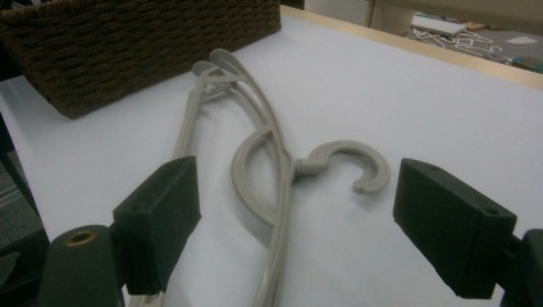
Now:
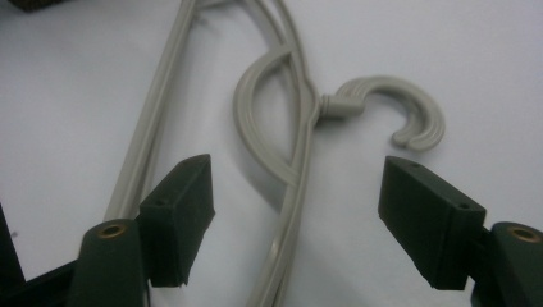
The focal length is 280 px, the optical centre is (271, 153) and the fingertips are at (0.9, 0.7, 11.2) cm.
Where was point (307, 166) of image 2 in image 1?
[289, 212]
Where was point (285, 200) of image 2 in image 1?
[272, 238]
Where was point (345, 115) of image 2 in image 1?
[315, 172]
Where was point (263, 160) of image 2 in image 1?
[254, 210]
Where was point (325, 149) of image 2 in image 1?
[303, 199]
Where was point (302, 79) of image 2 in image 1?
[281, 149]
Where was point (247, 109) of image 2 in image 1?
[241, 175]
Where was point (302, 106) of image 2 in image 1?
[282, 168]
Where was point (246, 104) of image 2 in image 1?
[240, 171]
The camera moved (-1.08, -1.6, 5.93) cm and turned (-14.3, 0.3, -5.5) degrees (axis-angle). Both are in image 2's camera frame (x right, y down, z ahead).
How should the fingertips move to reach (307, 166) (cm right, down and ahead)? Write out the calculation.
Match in image 1: (289, 212)
Lens distortion: small
Corrected for the turn = (289, 212) rotated by (14.3, -0.3, 5.5) degrees = (285, 143)
Disparity in y = 143 - 166 = -23 px
Pixels from centre = 143 - 153 = -10 px
Depth = (focal length * move down - pixels from centre * move ahead) / disparity = (280 * (-1.6) - (-10) * 5.93) / (-23) = (-448 - (-59.3)) / (-23) = -388.7 / (-23) = 16.9 cm
Right of the camera = (x - centre x) * depth / focal length = (307 - 271) * 16.9 / 280 = 2.2 cm
Down from the camera = (y - centre y) * depth / focal length = (166 - 153) * 16.9 / 280 = 0.8 cm
Offset = (right, down, depth) - fingertips = (2.2, 0.8, 16.9) - (0.9, 0.7, 11.2) = (1.3, 0.1, 5.7) cm
If I closed now, would that point be between the fingertips? no
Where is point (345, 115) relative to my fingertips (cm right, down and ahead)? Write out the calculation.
Match in image 1: (315, 172)
Lens distortion: small
Corrected for the turn = (315, 172) rotated by (14.3, -0.3, 5.5) degrees = (315, 106)
Disparity in x = 315 - 345 = -30 px
Pixels from centre = 315 - 271 = 44 px
Depth = (focal length * move right - pixels from centre * move ahead) / disparity = (280 * (-1.08) - 44 * 5.93) / (-30) = (-302.4 - 260.92) / (-30) = -563.32 / (-30) = 18.8 cm
Right of the camera = (x - centre x) * depth / focal length = (345 - 271) * 18.8 / 280 = 5.0 cm
Down from the camera = (y - centre y) * depth / focal length = (115 - 153) * 18.8 / 280 = -2.6 cm
Offset = (right, down, depth) - fingertips = (5.0, -2.6, 18.8) - (0.9, 0.7, 11.2) = (4.1, -3.3, 7.6) cm
If I closed now, would that point be between the fingertips? no
